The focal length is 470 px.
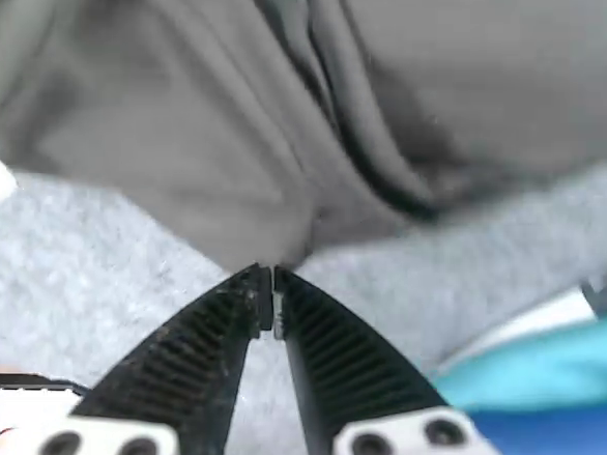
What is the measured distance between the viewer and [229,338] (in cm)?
10.3

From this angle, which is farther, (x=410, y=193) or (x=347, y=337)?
(x=410, y=193)

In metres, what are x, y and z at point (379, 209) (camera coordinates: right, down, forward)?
(0.023, -0.005, 0.144)

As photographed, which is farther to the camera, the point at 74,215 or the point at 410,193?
the point at 74,215

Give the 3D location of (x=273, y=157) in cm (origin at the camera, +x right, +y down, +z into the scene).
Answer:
(-0.9, -2.1, 13.8)

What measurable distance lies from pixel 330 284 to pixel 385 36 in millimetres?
89

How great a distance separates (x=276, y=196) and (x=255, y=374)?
10.4 centimetres

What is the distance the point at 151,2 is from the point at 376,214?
0.085 meters

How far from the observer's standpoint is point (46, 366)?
0.238 meters

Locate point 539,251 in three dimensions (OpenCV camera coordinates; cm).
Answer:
(7.4, 0.7, 14.9)

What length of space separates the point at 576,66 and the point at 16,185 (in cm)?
17.6

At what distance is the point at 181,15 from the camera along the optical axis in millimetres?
118

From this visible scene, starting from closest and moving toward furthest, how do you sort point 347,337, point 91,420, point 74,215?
point 91,420
point 347,337
point 74,215

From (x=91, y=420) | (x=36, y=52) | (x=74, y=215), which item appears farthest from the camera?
(x=74, y=215)

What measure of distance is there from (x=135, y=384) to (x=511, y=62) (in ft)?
0.365

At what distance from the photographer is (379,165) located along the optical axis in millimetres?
135

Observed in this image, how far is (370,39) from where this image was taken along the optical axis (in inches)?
4.52

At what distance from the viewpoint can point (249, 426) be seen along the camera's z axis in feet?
0.798

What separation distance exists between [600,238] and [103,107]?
153 millimetres

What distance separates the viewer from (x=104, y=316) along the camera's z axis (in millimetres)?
205

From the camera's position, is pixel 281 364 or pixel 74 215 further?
pixel 281 364

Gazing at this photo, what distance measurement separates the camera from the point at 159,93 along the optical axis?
13.2 centimetres

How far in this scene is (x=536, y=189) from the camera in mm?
136
